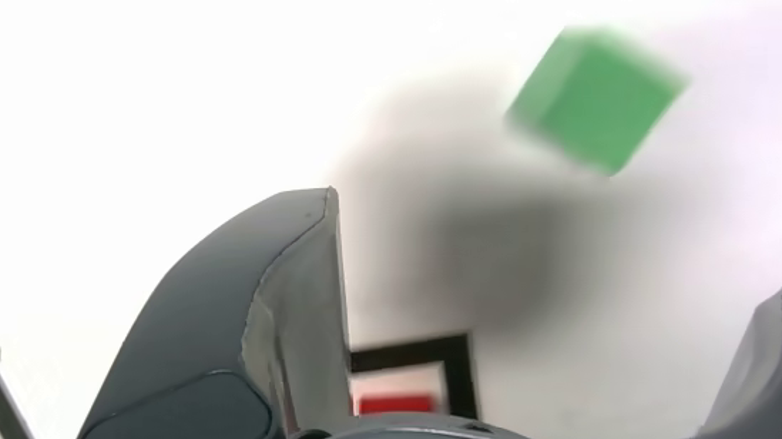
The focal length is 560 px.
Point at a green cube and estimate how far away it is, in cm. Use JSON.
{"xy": [597, 94], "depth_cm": 20.1}
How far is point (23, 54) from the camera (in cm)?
24.8
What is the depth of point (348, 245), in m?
0.276
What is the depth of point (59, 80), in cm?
25.2
